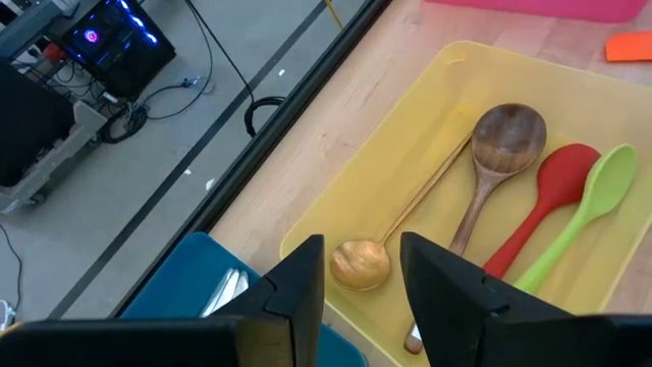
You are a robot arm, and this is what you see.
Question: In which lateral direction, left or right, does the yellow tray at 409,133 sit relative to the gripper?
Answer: The yellow tray at 409,133? right.

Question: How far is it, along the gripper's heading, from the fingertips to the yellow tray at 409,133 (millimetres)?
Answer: The yellow tray at 409,133: 224 millimetres.

